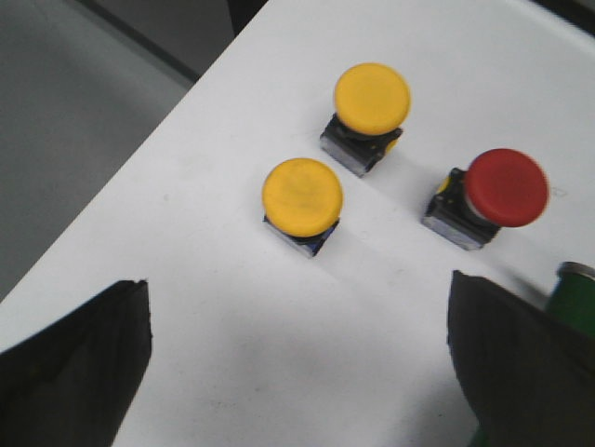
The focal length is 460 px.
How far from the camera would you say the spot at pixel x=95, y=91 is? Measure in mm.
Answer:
Approx. 1111 millimetres.
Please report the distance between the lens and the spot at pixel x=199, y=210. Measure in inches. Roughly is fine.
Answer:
Approx. 11 inches.
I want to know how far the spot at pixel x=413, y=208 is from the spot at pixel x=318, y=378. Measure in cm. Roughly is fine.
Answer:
Approx. 12 centimetres.
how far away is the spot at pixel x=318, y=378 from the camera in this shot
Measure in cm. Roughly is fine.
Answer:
Approx. 26 centimetres.
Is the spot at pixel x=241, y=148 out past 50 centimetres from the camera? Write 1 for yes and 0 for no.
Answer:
0
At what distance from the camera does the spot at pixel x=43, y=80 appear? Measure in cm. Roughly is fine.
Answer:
Approx. 112 centimetres.
